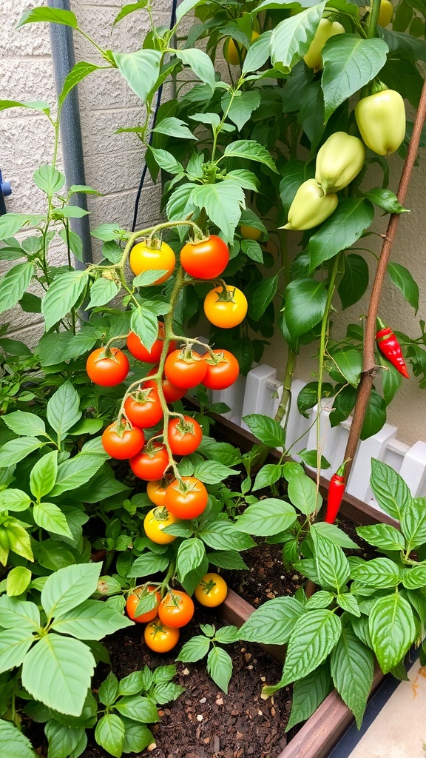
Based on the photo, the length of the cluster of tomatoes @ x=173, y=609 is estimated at 0.109 m.
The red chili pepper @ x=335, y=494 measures 0.017 m across.
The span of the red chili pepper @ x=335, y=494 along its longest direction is 0.073 m.
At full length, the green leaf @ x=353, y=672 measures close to 0.100 m.
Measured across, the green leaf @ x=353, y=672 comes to 0.042 m.
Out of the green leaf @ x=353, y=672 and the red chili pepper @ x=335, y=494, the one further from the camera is the red chili pepper.
